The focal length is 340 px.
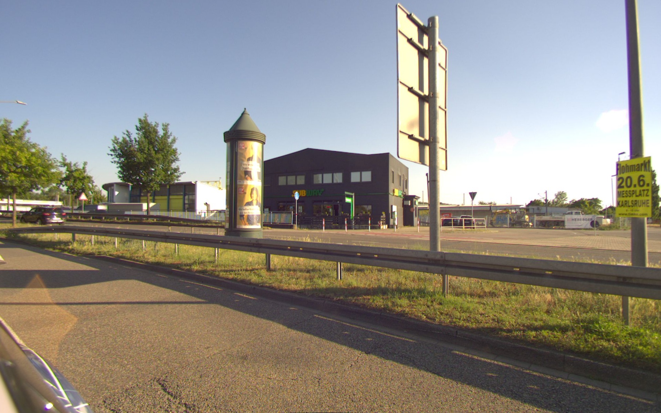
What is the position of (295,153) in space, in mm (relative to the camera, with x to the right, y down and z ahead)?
(-3304, -5601, 38281)

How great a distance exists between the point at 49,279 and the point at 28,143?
22.1 m

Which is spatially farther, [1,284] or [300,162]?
[300,162]

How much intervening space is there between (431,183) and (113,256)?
9.47m

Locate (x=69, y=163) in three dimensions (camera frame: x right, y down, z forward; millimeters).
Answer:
(-28413, -4476, 38077)

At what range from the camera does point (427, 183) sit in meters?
7.47

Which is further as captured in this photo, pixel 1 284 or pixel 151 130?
pixel 151 130

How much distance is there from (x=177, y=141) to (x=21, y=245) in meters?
20.5

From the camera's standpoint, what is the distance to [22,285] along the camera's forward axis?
7189mm

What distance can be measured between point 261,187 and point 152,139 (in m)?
22.7

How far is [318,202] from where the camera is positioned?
1463 inches

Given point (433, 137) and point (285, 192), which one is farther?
point (285, 192)

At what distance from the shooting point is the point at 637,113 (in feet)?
17.7

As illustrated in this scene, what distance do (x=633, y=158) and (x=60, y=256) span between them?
15.7 metres

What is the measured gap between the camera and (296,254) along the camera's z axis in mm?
6425

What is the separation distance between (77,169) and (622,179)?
46.8 meters

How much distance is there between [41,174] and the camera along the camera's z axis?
2375 cm

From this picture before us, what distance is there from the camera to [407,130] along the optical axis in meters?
7.04

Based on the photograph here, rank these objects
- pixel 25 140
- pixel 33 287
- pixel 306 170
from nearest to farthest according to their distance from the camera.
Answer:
pixel 33 287, pixel 25 140, pixel 306 170

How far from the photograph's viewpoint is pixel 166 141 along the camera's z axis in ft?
109

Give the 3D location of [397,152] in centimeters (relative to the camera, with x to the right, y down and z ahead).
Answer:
(140, -99, 666)

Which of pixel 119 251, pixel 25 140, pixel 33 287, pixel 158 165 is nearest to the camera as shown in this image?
pixel 33 287

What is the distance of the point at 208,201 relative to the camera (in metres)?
52.3
